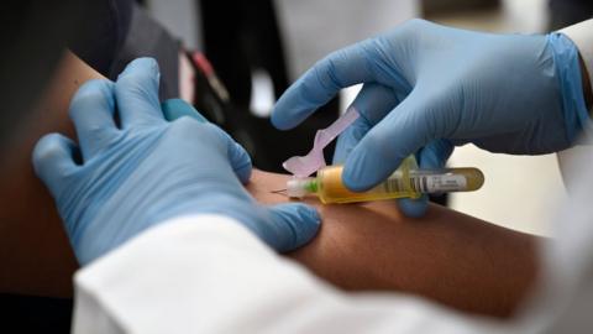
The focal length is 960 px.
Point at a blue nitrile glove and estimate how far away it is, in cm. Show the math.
Pixel: (150, 170)
Edges: (41, 140), (318, 219)
Apparent size = √((318 − 41)² + (219 − 140)²) = 288 px
Real size ≈ 14.5 cm
Depth = focal length × real size ÷ apparent size = 960 × 14.5 ÷ 288 = 48.3 cm
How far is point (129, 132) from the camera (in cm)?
49.6
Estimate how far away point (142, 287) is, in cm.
41.5
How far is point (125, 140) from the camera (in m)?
0.491
